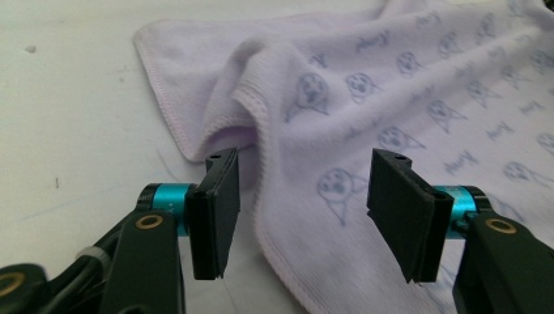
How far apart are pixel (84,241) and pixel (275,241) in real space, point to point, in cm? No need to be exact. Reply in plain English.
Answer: The distance of pixel (84,241) from pixel (275,241) is about 7 cm.
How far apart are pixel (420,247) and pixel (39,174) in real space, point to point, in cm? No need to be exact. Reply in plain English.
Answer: The distance of pixel (420,247) from pixel (39,174) is about 15 cm.
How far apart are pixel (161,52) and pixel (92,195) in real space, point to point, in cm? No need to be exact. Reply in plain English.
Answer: The distance of pixel (161,52) from pixel (92,195) is about 11 cm.
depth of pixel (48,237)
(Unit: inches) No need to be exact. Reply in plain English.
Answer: The camera is separated from pixel (48,237) by 4 in.
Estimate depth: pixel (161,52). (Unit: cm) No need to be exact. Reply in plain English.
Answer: In this image, the depth of pixel (161,52) is roughly 19 cm.
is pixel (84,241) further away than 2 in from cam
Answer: Yes.
